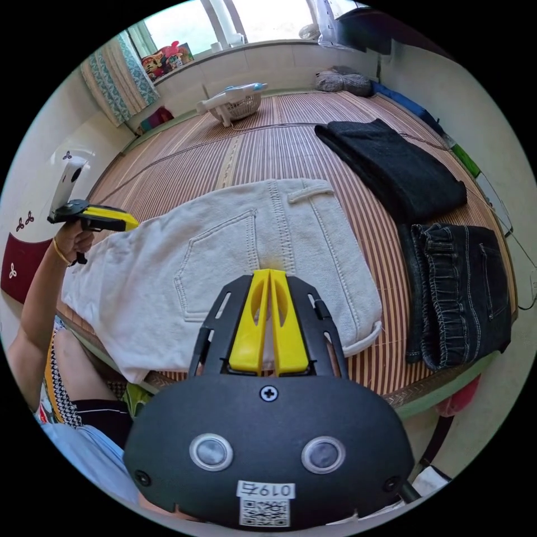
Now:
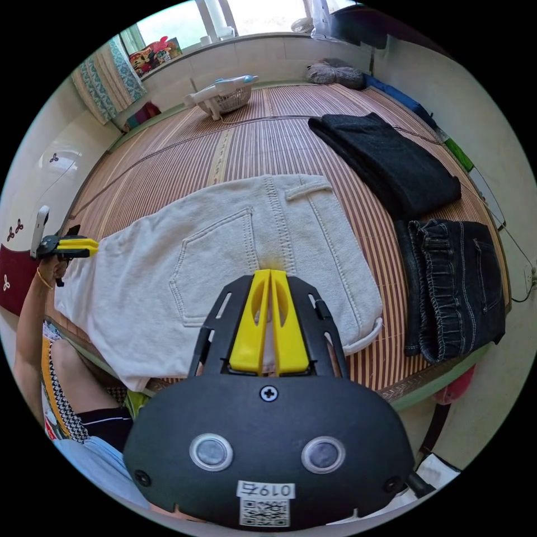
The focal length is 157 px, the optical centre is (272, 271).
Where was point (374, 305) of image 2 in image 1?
[373, 307]
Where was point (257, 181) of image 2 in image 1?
[262, 185]
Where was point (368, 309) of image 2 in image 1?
[366, 311]
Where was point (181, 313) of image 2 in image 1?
[183, 308]
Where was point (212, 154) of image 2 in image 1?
[221, 160]
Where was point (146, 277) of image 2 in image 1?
[153, 273]
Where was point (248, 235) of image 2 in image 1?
[251, 236]
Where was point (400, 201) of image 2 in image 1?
[402, 205]
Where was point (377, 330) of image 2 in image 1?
[375, 333]
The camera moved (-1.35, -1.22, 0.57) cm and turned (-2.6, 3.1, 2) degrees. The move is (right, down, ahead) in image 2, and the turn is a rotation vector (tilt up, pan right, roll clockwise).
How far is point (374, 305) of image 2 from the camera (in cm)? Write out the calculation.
Match in image 1: (373, 307)
Lens distortion: too large to triangulate
Depth by eye ≈ 19.2 cm
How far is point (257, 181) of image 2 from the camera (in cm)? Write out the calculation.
Match in image 1: (262, 185)
Lens distortion: too large to triangulate
Depth by eye ≈ 27.5 cm
